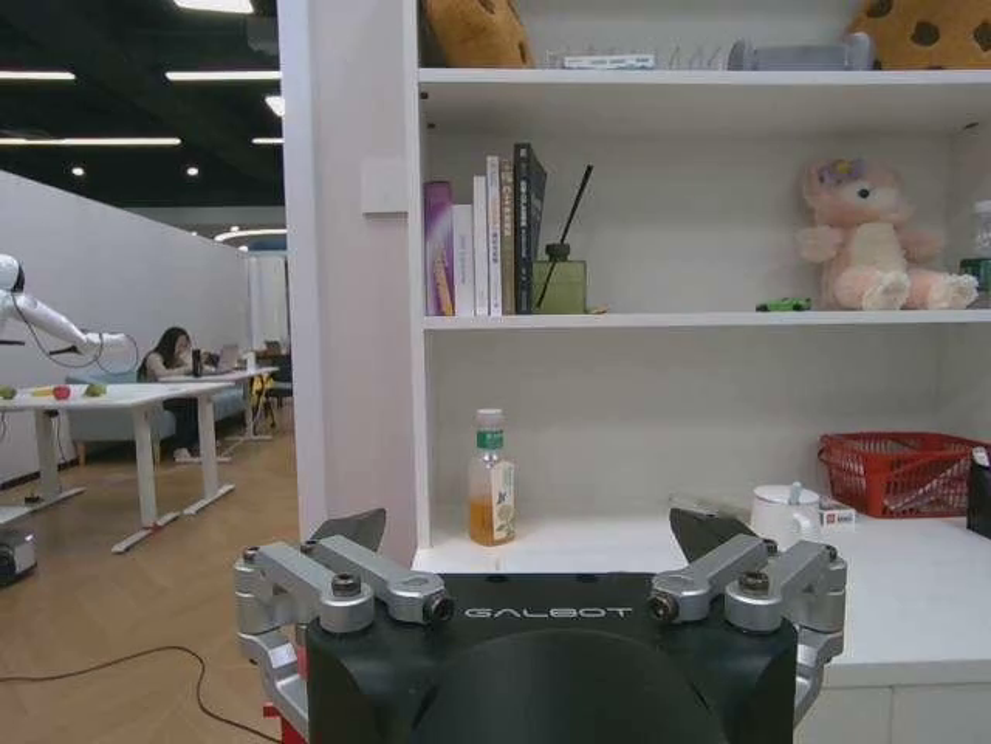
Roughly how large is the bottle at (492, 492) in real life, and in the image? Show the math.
Actual size: about 20.0 cm
Opposite edges: (492, 409), (492, 544)
Size in pixels = 544 - 409 = 135 px
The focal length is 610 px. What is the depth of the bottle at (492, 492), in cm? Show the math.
Distance from the camera = focal length * actual size / size in pixels = 610 * 20.0 / 135 = 90.4 cm
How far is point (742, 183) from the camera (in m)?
1.11
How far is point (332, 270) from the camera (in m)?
1.10
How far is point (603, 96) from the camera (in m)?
0.91
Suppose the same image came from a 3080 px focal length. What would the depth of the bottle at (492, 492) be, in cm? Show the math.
Distance from the camera = focal length * actual size / size in pixels = 3080 * 20.0 / 135 = 456.3 cm
